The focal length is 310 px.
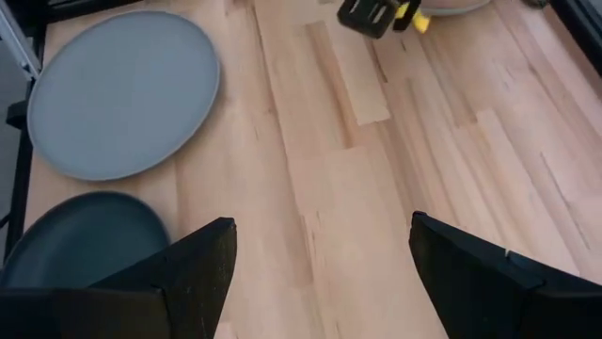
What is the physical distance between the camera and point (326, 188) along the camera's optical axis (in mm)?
354

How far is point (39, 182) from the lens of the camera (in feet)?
1.297

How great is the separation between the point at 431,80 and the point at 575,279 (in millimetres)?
378

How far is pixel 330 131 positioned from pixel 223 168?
0.140m

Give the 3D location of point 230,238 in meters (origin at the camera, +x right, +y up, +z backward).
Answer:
(-0.021, -0.021, -0.095)

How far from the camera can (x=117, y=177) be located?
0.371m

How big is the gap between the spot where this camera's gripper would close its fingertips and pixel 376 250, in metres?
0.236

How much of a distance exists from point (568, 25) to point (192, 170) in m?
0.527

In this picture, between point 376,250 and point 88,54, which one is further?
point 88,54

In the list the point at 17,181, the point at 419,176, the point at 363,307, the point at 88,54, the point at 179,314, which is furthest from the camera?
the point at 88,54

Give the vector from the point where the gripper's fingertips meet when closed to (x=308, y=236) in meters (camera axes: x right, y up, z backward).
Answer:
(0.001, -0.052, -0.227)

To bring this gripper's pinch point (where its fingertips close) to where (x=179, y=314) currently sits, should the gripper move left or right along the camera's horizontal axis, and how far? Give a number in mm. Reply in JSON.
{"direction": "left", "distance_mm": 36}

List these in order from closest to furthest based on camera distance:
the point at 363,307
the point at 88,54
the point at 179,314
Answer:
the point at 179,314 < the point at 363,307 < the point at 88,54

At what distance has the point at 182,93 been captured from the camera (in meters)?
0.420

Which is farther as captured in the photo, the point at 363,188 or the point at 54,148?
the point at 54,148

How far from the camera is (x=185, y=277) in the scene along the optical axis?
6.6 cm

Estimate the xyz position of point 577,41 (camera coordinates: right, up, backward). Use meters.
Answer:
(0.362, 0.169, -0.395)

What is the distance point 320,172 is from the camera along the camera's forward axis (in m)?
0.362

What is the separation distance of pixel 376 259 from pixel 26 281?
0.389 metres

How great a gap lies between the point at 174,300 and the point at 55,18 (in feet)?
2.115

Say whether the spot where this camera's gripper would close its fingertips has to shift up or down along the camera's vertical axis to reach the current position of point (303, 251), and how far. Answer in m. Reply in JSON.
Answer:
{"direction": "down", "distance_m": 0.068}

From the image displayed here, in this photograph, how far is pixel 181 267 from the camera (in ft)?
0.216

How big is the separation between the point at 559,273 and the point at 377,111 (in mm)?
338

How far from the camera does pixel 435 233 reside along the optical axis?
0.090 metres

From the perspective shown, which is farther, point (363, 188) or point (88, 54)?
point (88, 54)

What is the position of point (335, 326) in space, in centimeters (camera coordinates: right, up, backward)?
(3.6, -15.3, -30.2)

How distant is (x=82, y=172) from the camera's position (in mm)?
383
